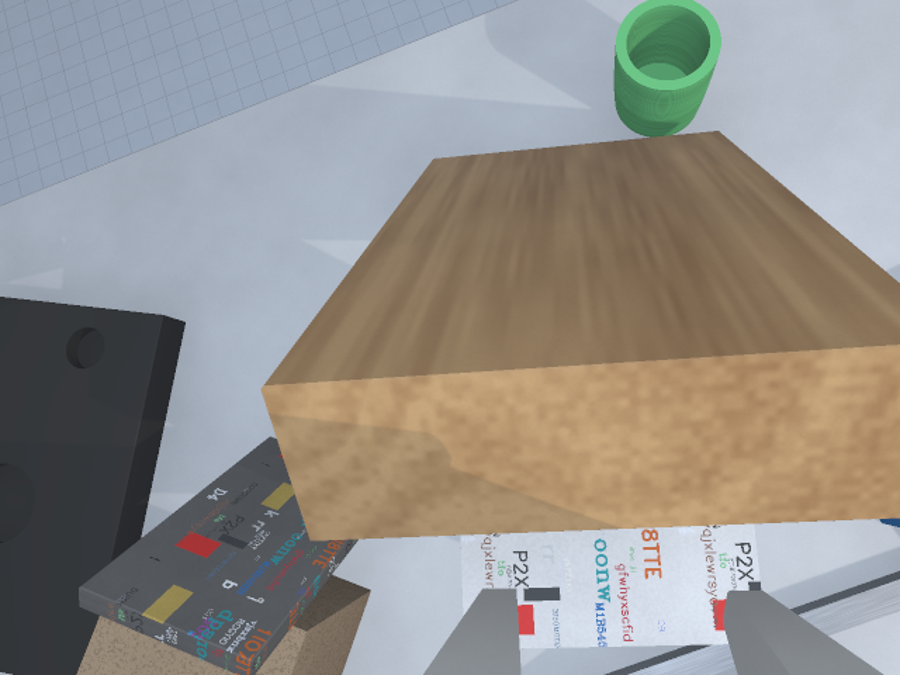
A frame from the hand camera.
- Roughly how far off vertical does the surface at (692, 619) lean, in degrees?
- 90°
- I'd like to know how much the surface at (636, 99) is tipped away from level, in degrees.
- 89°
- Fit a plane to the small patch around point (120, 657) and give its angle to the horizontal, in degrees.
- 0°
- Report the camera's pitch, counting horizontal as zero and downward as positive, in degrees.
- 75°
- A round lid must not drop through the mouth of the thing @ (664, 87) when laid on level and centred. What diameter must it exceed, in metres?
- 0.035 m
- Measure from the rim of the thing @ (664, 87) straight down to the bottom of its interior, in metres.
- 0.041 m
